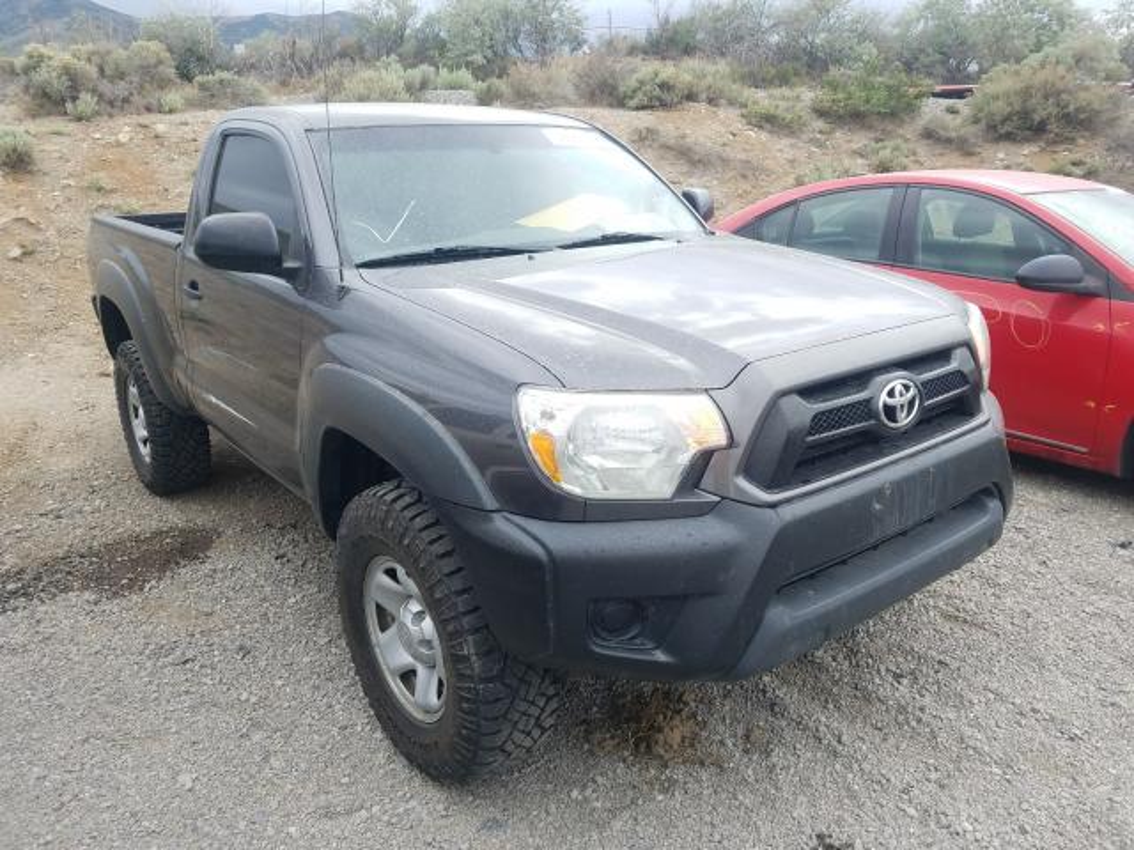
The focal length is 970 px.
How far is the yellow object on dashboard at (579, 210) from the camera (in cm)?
352.5
